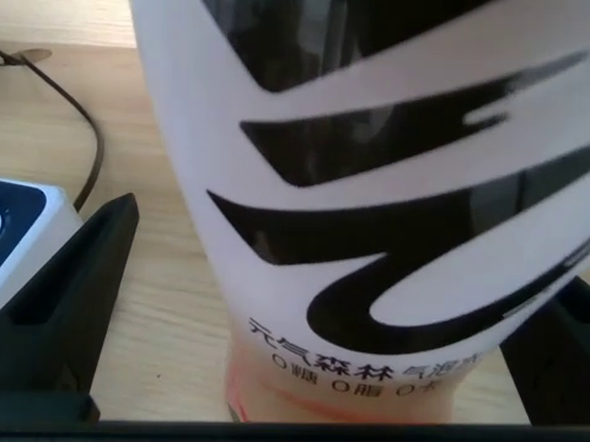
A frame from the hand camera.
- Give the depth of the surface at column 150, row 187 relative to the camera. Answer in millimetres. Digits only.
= 235
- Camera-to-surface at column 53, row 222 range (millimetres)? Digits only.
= 132
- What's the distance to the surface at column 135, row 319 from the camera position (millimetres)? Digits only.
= 180
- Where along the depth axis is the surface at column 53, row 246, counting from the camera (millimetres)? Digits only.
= 133
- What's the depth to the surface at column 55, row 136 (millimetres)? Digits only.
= 280
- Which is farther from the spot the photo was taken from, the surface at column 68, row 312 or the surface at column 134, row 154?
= surface at column 134, row 154
